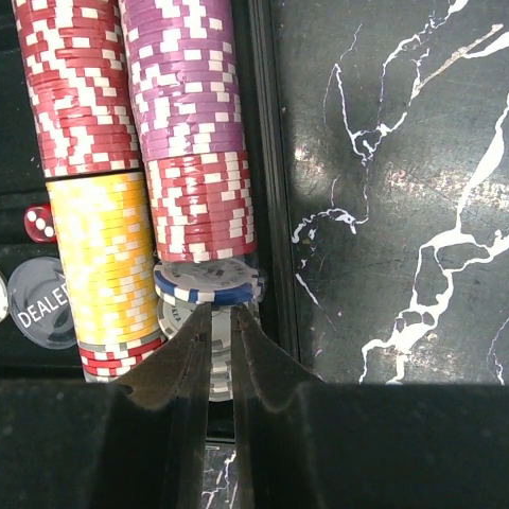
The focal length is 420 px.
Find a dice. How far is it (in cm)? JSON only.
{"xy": [39, 227], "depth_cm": 18.9}
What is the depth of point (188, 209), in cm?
14.6
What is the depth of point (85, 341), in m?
0.173
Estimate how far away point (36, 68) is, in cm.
14.9
